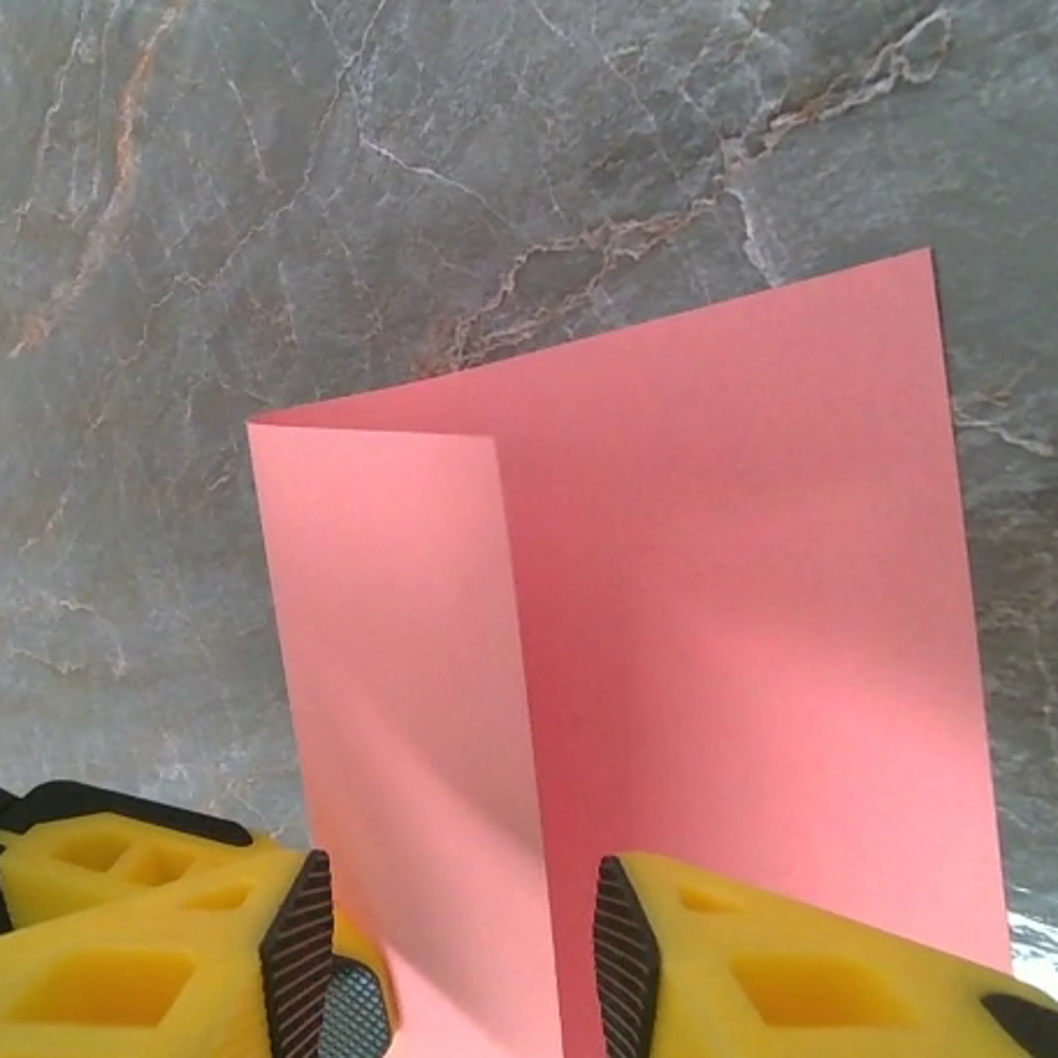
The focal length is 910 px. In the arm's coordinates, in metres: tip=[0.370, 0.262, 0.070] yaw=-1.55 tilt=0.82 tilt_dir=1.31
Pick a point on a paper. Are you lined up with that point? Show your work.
Paper: at (620, 590)
Where the gripper would land if it went straight down: (709, 745)
Offset right in the picture ≈ -0.016 m
Offset up in the picture ≈ 0.018 m
Picture right, in the arm's axes = (cos(yaw), sin(yaw)) = (cos(-1.55), sin(-1.55)) = (0.021, -1.000)
Picture up, in the arm's axes = (-sin(yaw), cos(yaw)) = (1.000, 0.021)
Move = offset right · picture right + offset up · picture up = -0.016 · (0.021, -1.000) + 0.018 · (1.000, 0.021) = (0.018, 0.016) m
New position = tip + move = (0.370, 0.262) + (0.018, 0.016) = (0.388, 0.278) m
Distance to move = √(0.018² + 0.016²) = 0.024 m
Lined up (within 0.02 m)? 0.024 ≥ 0.02, so no
